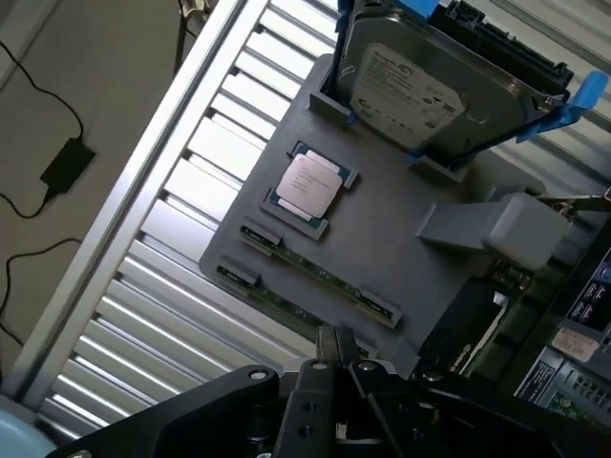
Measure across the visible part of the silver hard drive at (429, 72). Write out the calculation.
Actual span ≈ 9.9 cm
Endpoints: (349, 23), (520, 129)
Span in pixels = √((520 − 349)² + (129 − 23)²) = 201 px
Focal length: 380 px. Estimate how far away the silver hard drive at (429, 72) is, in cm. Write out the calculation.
Depth = focal length × actual span ÷ span in pixels = 380 × 9.9 ÷ 201 = 18.7 cm
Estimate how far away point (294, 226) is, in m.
0.298
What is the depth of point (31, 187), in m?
1.216
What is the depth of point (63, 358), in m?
0.324
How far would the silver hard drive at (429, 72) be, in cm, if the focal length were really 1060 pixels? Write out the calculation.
Depth = focal length × actual span ÷ span in pixels = 1060 × 9.9 ÷ 201 = 52.2 cm
